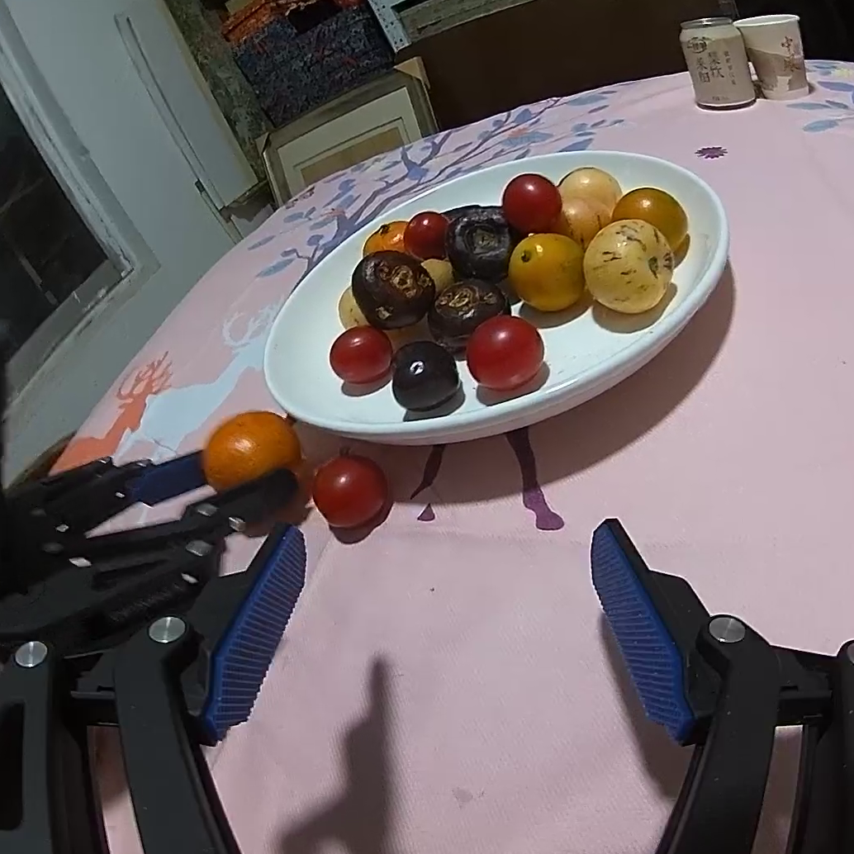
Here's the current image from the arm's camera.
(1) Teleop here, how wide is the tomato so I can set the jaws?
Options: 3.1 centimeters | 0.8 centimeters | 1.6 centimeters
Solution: 3.1 centimeters
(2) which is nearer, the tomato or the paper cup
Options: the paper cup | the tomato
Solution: the tomato
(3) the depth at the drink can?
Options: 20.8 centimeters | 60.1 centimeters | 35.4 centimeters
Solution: 35.4 centimeters
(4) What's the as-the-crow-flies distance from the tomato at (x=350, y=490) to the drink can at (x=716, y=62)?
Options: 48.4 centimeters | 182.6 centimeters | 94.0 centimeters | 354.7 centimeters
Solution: 48.4 centimeters
